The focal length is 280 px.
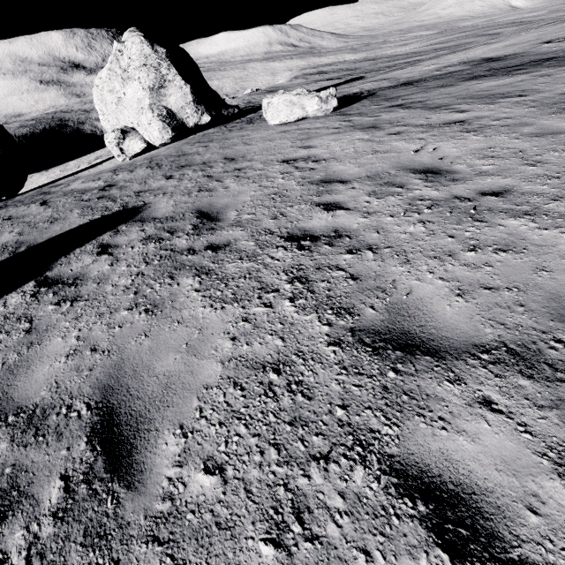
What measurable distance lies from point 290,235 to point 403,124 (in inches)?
236

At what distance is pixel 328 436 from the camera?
1.96 m

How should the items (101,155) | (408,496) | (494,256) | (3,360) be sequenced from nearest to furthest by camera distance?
(408,496) → (494,256) → (3,360) → (101,155)

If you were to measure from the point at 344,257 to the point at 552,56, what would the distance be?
14.9 m

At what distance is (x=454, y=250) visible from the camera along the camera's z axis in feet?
10.6

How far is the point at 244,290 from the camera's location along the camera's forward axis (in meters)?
3.43

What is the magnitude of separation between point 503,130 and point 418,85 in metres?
9.71

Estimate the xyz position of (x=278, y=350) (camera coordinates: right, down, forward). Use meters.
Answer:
(-0.04, 0.63, 2.63)

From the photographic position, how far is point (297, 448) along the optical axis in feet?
6.35

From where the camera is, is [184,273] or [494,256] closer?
[494,256]

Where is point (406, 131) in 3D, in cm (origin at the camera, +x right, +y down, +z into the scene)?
(316, -386, 721)

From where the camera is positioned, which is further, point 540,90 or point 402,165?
point 540,90

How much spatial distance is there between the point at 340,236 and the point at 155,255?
9.70ft

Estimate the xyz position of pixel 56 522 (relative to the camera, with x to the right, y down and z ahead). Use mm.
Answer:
(-1493, 1587, 1870)

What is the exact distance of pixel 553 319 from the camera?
7.57 ft

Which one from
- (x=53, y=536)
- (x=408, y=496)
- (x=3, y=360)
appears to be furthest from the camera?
(x=3, y=360)

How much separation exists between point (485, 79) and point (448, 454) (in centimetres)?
1359

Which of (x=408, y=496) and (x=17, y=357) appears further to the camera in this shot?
(x=17, y=357)

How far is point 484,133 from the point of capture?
5914 mm

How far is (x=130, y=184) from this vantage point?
339 inches

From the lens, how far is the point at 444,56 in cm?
2209

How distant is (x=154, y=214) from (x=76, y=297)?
268 cm

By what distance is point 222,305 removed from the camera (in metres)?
3.30
